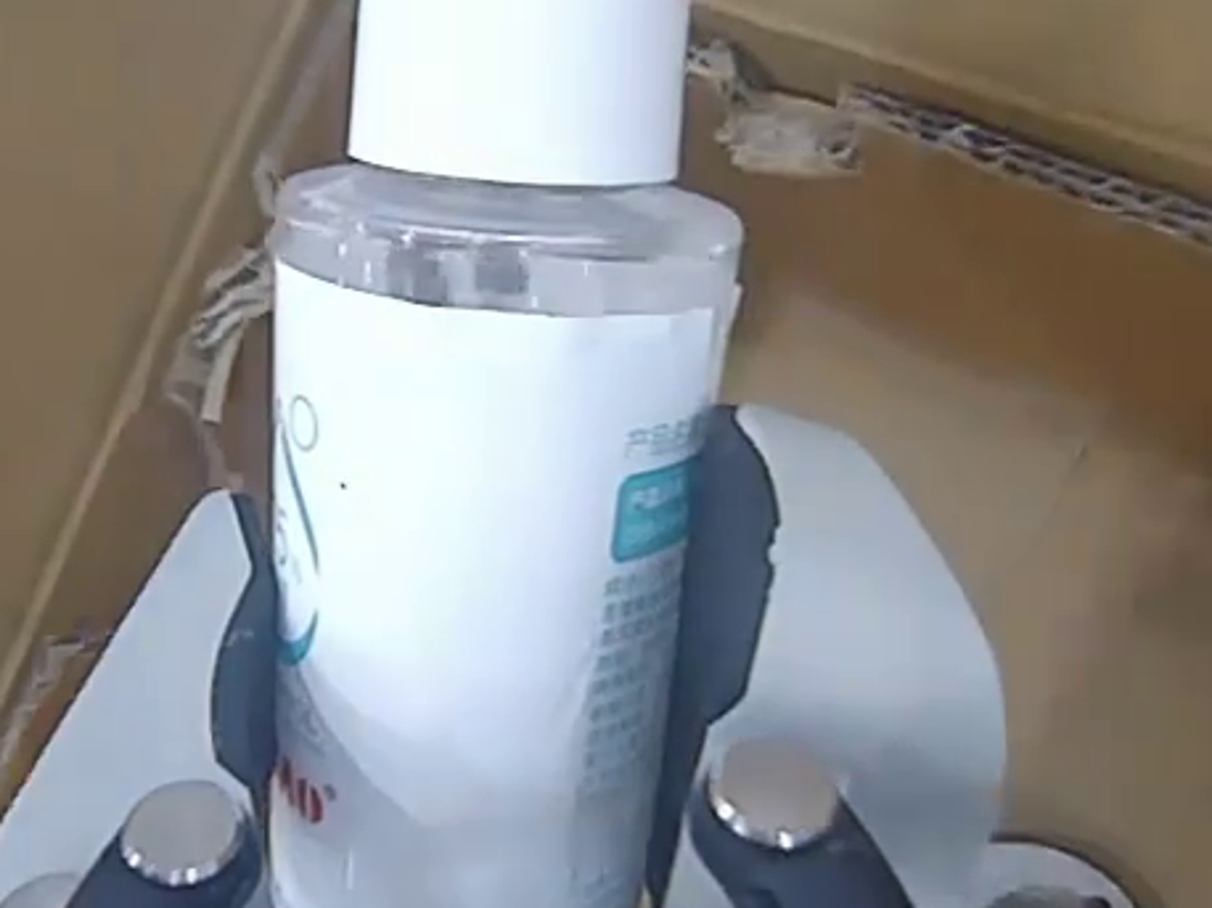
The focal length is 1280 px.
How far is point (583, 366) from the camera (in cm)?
9.8
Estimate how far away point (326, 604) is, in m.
0.110
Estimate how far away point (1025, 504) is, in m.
0.290
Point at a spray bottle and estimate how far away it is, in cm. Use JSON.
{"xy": [498, 305], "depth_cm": 9.6}
